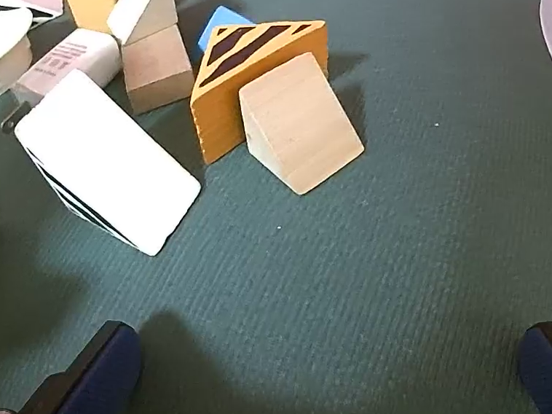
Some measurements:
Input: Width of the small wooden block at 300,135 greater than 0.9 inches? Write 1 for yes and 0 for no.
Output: 1
